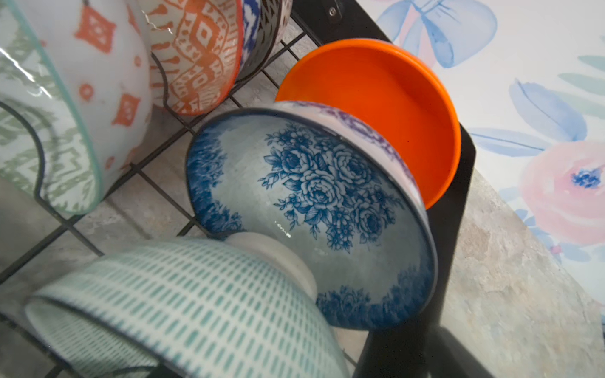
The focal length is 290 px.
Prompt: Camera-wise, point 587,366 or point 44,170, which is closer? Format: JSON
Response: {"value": "point 44,170"}

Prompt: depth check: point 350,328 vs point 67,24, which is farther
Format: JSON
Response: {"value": "point 350,328"}

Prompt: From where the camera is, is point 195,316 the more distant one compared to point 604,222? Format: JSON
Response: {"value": false}

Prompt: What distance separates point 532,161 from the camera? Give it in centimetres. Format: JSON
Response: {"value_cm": 31.0}

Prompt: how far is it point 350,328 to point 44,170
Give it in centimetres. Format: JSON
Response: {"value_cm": 16.8}

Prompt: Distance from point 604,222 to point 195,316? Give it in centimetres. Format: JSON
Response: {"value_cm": 44.9}

